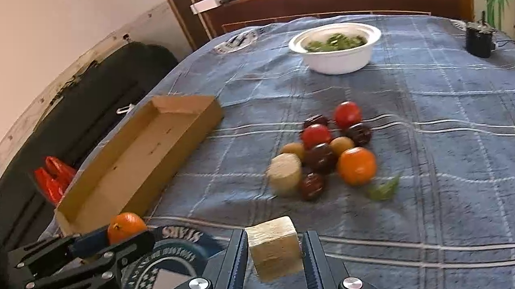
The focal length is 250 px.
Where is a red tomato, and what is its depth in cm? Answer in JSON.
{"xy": [346, 114], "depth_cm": 26.1}
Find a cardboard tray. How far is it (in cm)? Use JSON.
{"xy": [152, 145], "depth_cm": 39.5}
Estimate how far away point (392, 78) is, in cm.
32.3
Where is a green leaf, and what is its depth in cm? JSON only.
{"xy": [378, 193], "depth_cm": 20.9}
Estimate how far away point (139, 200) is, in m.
0.275
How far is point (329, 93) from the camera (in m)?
0.331
